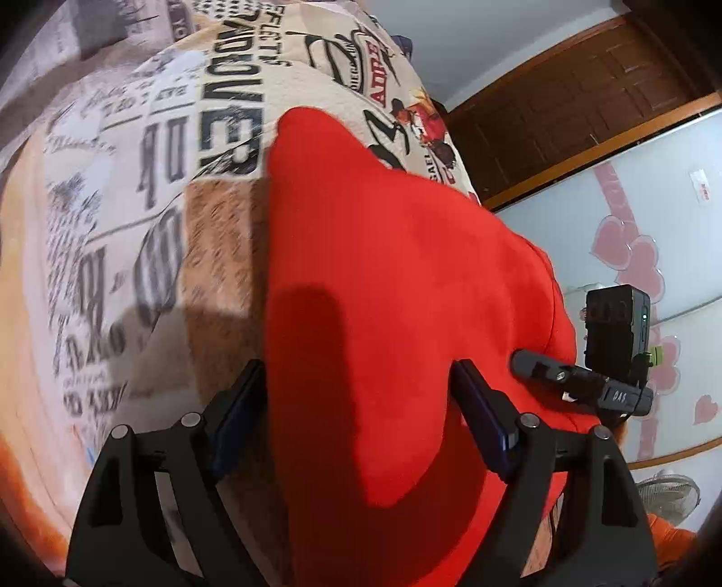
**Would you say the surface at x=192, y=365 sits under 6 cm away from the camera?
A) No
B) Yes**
A

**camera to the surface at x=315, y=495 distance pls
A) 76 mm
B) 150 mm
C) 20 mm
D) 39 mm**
A

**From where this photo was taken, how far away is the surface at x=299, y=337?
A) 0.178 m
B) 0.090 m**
B

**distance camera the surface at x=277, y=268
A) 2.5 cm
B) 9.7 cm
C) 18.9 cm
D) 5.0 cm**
B

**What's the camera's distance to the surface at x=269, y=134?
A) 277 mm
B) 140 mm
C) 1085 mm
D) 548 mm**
B

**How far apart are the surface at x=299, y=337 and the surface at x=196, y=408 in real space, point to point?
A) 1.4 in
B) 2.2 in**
B

